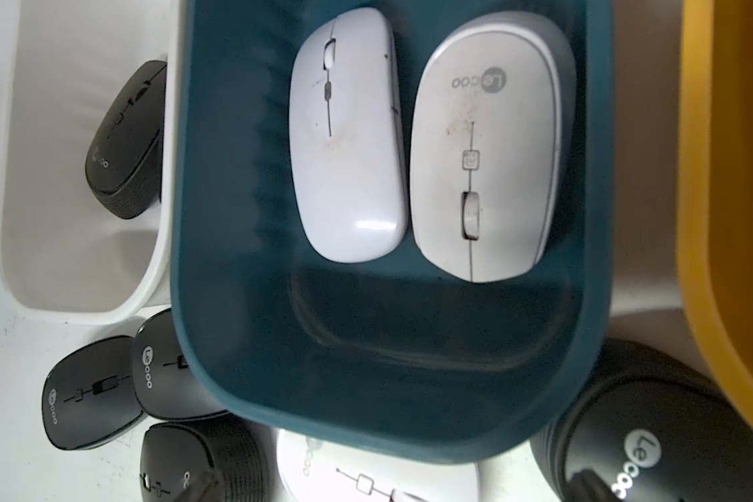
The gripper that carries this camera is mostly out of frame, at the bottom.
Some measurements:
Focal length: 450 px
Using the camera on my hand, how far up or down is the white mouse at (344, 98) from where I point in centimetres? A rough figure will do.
Up 5 cm
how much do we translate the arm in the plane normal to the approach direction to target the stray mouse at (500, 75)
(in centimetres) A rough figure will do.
Right 4 cm / up 7 cm
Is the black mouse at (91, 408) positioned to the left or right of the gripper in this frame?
Left
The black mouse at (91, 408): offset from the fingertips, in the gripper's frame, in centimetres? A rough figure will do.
Left 19 cm / down 12 cm / forward 14 cm
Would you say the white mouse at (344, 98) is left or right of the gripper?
Left
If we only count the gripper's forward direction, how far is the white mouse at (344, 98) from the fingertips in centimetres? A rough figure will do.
14 cm
